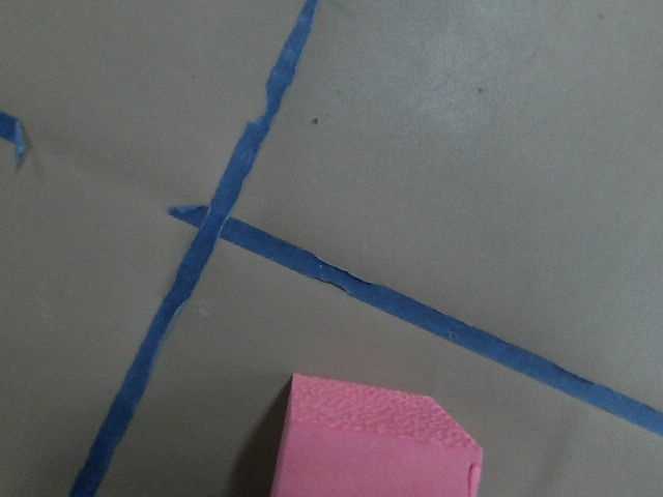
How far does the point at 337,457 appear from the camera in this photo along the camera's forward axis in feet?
0.467

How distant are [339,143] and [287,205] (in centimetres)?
3.5

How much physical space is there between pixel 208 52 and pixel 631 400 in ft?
0.791

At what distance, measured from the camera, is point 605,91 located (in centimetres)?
21.6

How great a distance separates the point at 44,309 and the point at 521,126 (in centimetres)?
22.0

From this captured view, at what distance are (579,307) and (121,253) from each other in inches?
7.89

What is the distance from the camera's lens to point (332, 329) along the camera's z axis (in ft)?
0.677

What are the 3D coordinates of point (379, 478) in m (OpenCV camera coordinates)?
(0.014, 0.069, 0.143)

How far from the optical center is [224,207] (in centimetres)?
20.5

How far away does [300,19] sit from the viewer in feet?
0.682

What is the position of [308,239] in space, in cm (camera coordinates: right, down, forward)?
(-1.1, -0.3, 20.6)

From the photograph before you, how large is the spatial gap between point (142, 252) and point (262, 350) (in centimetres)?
6.6

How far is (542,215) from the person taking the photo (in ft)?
0.698

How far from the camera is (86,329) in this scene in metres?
0.201

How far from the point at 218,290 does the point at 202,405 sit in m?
0.049

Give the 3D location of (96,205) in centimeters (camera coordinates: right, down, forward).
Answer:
(-9.9, -1.7, 20.2)

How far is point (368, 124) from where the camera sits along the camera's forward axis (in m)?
0.209

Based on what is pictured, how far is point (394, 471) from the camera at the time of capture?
143 millimetres
